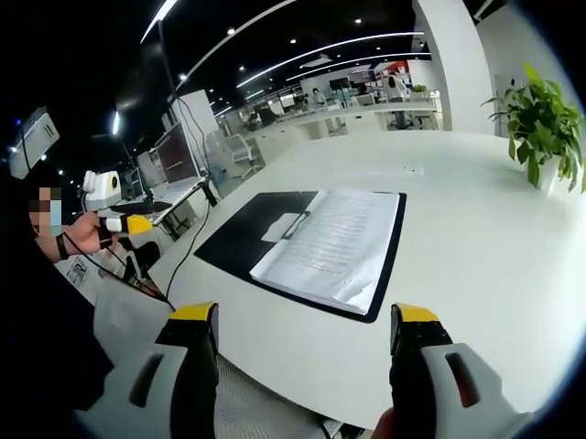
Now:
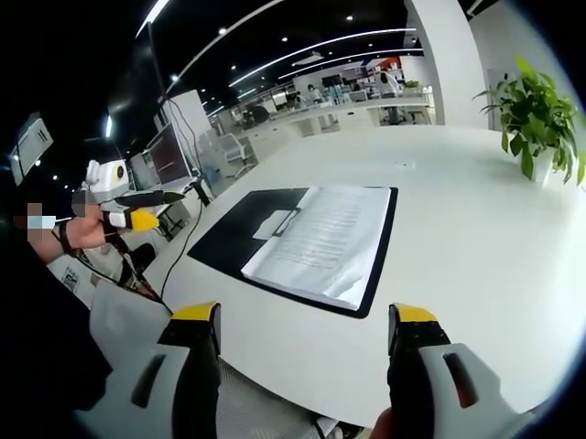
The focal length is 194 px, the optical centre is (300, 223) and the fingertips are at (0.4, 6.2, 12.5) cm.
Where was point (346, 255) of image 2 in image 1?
[355, 260]
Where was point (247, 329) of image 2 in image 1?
[254, 331]
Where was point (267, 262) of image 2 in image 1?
[276, 264]
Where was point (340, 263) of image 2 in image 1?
[349, 268]
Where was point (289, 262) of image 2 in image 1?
[299, 265]
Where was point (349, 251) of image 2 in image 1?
[358, 256]
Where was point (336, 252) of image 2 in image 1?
[345, 257]
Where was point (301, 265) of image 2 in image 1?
[311, 269]
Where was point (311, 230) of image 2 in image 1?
[320, 234]
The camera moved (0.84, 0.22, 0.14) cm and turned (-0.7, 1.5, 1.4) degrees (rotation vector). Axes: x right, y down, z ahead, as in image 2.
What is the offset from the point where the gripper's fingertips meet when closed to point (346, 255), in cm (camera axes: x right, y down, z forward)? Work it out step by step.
Match in image 1: (355, 260)
Lens distortion: small
With the camera's turn undone = (355, 260) rotated by (0.7, -1.5, -1.4) degrees = (350, 256)
Shift in x = 350 - 346 = 4 px, too small to triangulate
Estimated depth ≈ 29.1 cm
Right of the camera ≈ 7.2 cm
Down from the camera ≈ 4.9 cm
From the fingertips = (right, down, depth) - fingertips = (7.2, 4.9, 29.1) - (0.4, 6.2, 12.5) = (6.8, -1.3, 16.6) cm
Between the fingers? no
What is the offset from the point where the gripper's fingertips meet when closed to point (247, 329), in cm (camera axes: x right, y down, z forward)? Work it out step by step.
Match in image 1: (254, 331)
Lens distortion: too large to triangulate
Estimated depth ≈ 24.7 cm
Right of the camera ≈ -7.8 cm
Down from the camera ≈ 15.6 cm
From the fingertips = (right, down, depth) - fingertips = (-7.8, 15.6, 24.7) - (0.4, 6.2, 12.5) = (-8.2, 9.4, 12.2) cm
Between the fingers? no
